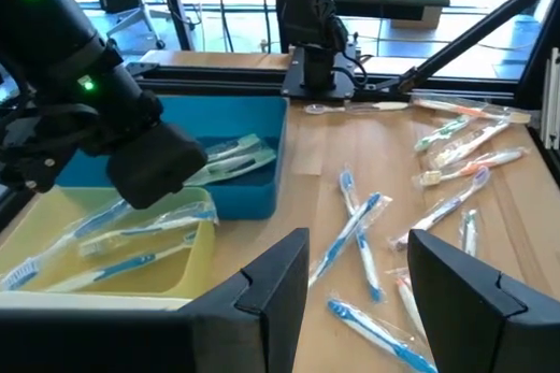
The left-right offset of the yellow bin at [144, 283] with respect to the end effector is 205 mm to the left.
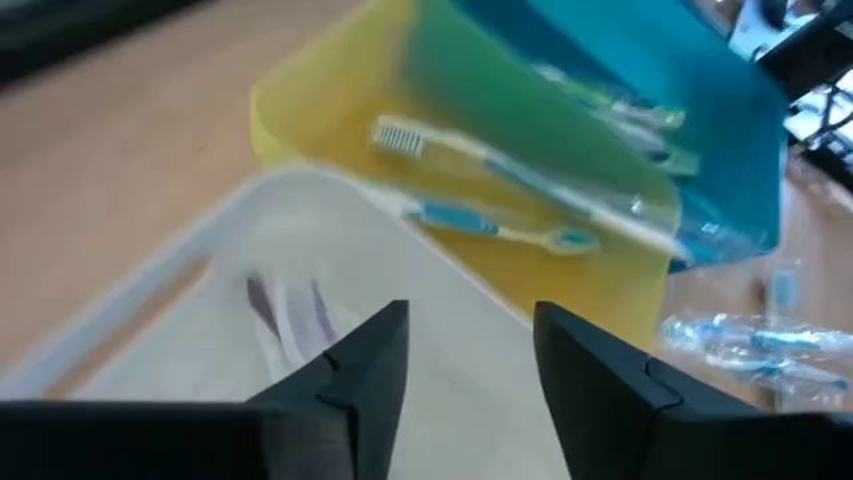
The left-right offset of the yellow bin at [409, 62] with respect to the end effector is 23 mm to the left.
